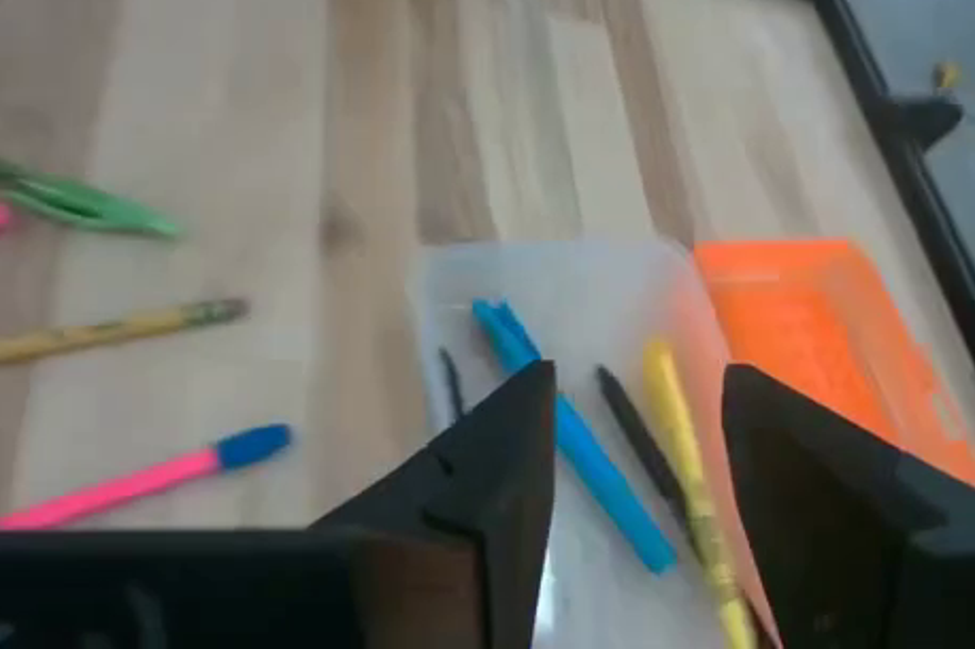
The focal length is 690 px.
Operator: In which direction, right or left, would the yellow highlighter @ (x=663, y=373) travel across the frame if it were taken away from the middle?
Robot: right
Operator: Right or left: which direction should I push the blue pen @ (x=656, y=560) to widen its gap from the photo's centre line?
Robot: right
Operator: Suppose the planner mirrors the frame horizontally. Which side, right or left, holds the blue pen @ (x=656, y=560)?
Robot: left
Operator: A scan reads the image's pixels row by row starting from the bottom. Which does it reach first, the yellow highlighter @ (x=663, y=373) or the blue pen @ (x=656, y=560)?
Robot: the blue pen
